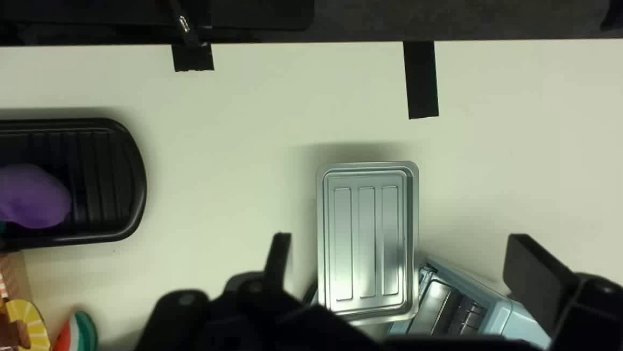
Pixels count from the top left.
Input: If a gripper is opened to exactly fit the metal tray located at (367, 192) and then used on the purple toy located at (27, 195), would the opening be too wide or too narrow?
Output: too wide
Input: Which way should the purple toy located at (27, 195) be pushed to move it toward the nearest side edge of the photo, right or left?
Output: left
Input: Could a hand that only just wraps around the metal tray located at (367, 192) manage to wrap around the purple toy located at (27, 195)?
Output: yes
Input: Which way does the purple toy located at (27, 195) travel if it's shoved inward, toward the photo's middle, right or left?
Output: right
